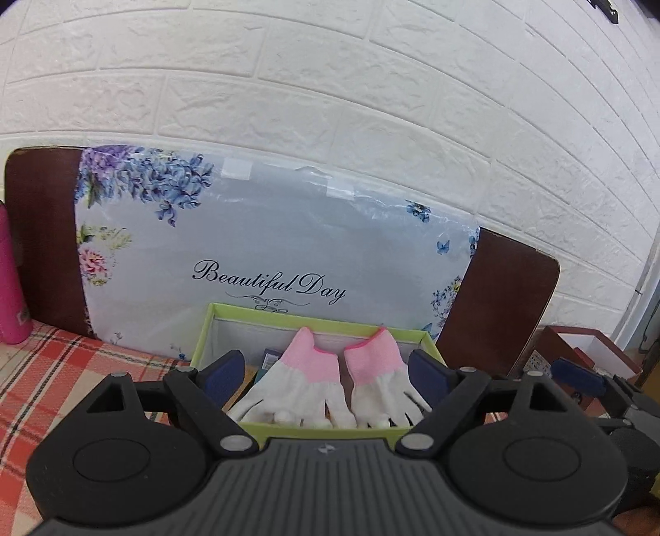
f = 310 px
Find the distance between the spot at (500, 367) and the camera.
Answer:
~18.6 inches
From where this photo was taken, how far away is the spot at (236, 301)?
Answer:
~13.5 inches
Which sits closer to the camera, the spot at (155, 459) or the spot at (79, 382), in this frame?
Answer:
the spot at (155, 459)
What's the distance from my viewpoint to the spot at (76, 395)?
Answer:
~9.6 inches
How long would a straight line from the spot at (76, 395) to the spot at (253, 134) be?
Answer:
~14.0 inches
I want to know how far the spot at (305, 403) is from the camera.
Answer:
~11.5 inches
